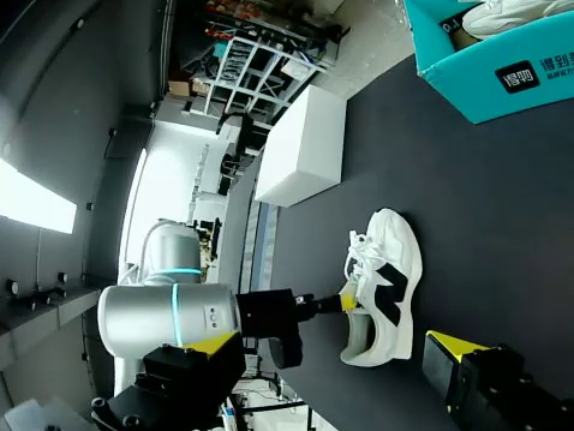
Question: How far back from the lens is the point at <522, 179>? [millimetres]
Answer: 237 mm from the camera.

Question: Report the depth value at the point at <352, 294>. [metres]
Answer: I'd estimate 0.387 m.

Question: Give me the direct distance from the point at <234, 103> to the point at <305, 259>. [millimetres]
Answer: Somewhere around 4588 mm.

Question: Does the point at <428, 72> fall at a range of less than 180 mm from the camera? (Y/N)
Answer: N

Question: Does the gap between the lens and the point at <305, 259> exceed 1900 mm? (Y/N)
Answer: N

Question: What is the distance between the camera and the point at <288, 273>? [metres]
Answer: 0.909 m from the camera.

